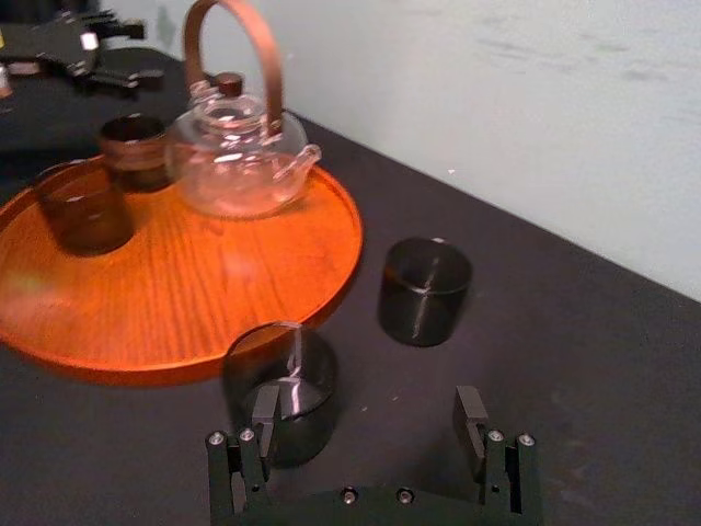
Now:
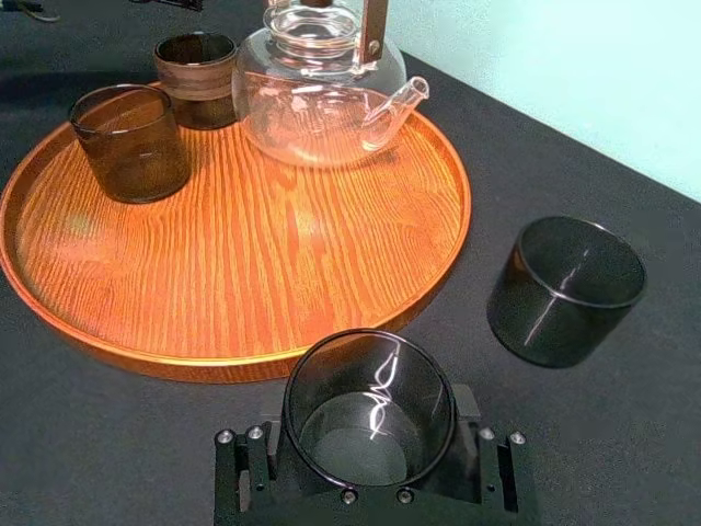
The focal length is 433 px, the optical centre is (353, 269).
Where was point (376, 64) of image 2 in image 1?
[279, 136]
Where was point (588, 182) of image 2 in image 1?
[453, 213]
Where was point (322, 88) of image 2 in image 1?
[239, 156]
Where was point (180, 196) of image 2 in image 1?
[127, 247]
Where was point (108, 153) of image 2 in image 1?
[64, 216]
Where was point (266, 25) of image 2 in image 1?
[191, 110]
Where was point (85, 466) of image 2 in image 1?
[69, 453]
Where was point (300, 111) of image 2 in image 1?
[224, 174]
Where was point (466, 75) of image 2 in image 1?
[359, 136]
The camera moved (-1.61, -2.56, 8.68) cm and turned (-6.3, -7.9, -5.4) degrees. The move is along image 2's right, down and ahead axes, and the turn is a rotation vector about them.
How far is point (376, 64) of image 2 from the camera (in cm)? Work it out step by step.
Match in image 1: (279, 136)
Lens distortion: small
Corrected for the turn = (279, 136) rotated by (6.3, 7.9, 5.4) degrees = (353, 80)
Parallax in x = 353 - 376 = -23 px
Pixels from centre = 353 - 353 = 0 px
Depth = (focal length * move right - pixels from centre * move ahead) / parallax = (433 * (-1.61) - 0 * 8.68) / (-23) = (-697.13 - 0) / (-23) = -697.13 / (-23) = 30.3 cm
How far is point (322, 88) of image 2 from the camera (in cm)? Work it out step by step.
Match in image 1: (239, 156)
Lens distortion: small
Corrected for the turn = (239, 156) rotated by (6.3, 7.9, 5.4) degrees = (311, 99)
Parallax in x = 311 - 322 = -11 px
Pixels from centre = 311 - 353 = -42 px
Depth = (focal length * move right - pixels from centre * move ahead) / parallax = (433 * (-1.61) - (-42) * 8.68) / (-11) = (-697.13 - (-364.56)) / (-11) = -332.57 / (-11) = 30.2 cm
